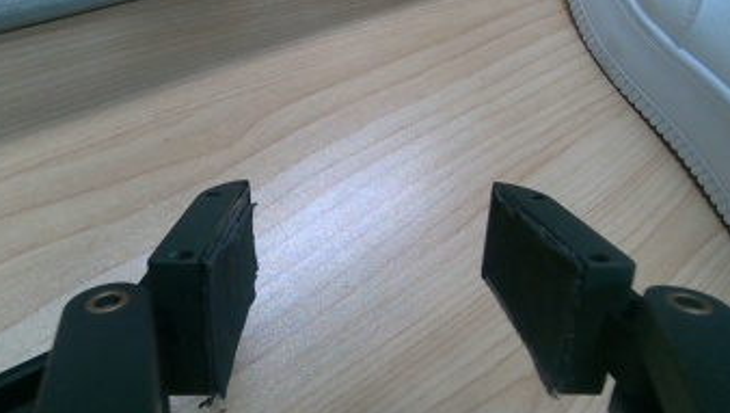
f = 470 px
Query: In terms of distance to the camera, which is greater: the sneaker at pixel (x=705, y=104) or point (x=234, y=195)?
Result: the sneaker at pixel (x=705, y=104)
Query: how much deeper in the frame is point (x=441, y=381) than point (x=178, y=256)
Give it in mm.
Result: about 70 mm
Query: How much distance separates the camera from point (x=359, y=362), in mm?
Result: about 139 mm
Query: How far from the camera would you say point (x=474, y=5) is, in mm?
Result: about 246 mm
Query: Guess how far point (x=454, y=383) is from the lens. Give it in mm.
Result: about 144 mm
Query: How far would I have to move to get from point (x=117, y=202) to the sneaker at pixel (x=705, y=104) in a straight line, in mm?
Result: about 240 mm
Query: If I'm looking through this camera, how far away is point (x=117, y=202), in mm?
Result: about 141 mm
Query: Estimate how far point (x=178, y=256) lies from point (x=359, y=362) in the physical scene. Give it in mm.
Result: about 81 mm
